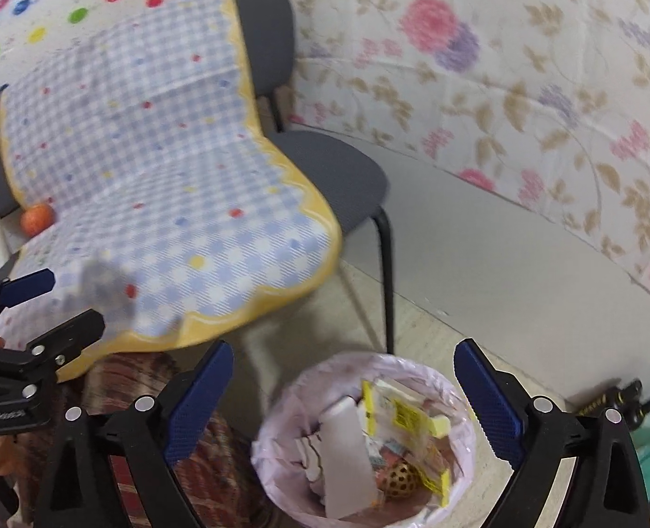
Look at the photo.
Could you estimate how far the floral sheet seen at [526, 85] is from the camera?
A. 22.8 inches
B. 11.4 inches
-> B
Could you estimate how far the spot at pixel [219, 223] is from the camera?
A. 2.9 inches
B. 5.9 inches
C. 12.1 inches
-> C
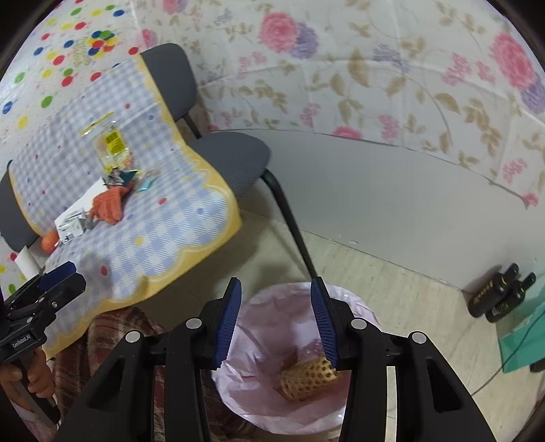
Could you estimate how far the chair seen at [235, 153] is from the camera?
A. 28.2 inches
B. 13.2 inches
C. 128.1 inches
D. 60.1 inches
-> B
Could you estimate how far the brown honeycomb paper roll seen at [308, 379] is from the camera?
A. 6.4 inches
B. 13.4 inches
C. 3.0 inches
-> B
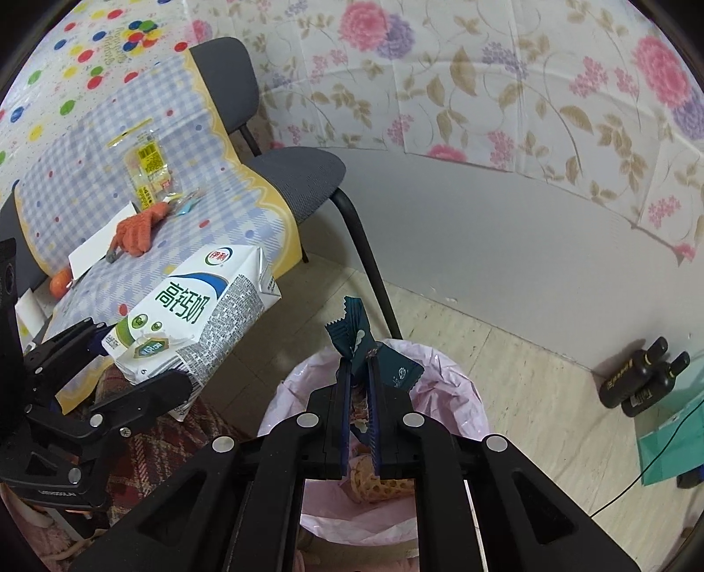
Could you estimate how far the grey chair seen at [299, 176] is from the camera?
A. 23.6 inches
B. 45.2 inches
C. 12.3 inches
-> C
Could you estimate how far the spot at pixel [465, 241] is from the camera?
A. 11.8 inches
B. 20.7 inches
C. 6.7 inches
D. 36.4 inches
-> B
